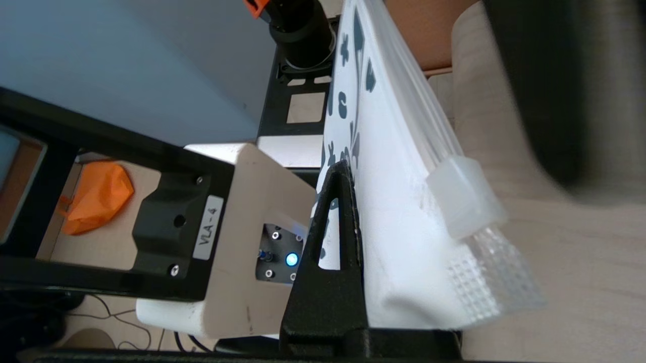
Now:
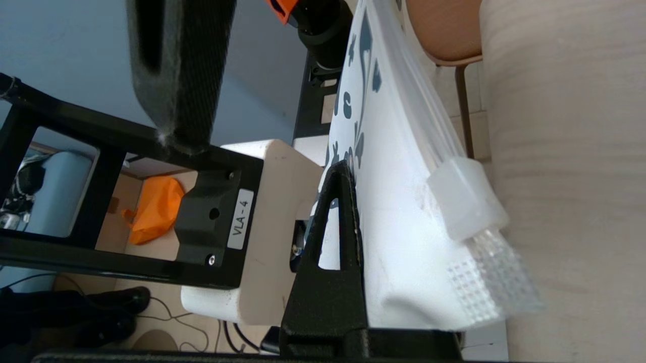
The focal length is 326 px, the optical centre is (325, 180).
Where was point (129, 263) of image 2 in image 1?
[81, 276]
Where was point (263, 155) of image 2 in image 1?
[235, 160]
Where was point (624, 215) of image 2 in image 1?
[573, 238]
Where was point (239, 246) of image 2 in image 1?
[206, 256]
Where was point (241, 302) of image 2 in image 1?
[206, 315]
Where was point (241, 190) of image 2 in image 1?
[210, 197]
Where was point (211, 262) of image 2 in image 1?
[173, 273]
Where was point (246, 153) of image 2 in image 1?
[216, 157]
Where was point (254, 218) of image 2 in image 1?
[222, 226]
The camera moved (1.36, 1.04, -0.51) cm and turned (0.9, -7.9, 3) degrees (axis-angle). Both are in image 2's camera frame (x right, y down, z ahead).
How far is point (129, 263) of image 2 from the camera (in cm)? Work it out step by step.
Same point in image 1: (81, 276)
Lens distortion: small
Without the rotation = (81, 276) rotated by (-0.9, 7.9, -3) degrees = (149, 284)
Parallax in y = 284 − 263 = 21 px
Pixels from centre = 284 − 180 = 104 px
Depth = (focal length × move down − pixels from centre × move ahead) ÷ parallax = (326 × 1.04 − 104 × (-0.51)) ÷ 21 = (339.04 − (-53.04)) ÷ 21 = 392.08 ÷ 21 = 18.7 cm
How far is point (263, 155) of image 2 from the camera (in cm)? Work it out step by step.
Same point in image 1: (235, 160)
Lens distortion: small
Without the rotation = (235, 160) rotated by (-0.9, 7.9, -3) degrees = (281, 169)
Parallax in x = 281 − 263 = 18 px
Pixels from centre = 281 − 325 = -44 px
Depth = (focal length × move right − pixels from centre × move ahead) ÷ parallax = (326 × 1.36 − (-44) × (-0.51)) ÷ 18 = (443.36 − 22.44) ÷ 18 = 420.92 ÷ 18 = 23.4 cm
